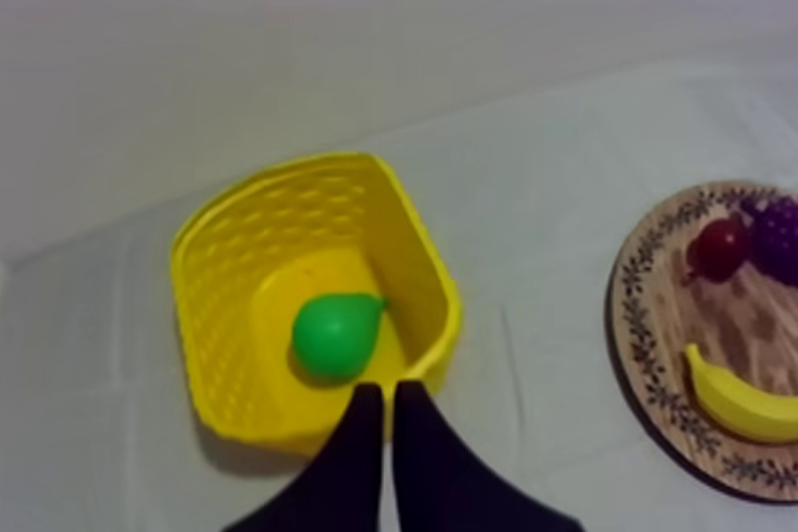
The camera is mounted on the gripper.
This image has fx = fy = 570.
Prompt: Tell me how wide the pear is. Use a full sentence.
Response: The pear is roughly 6.8 cm across.

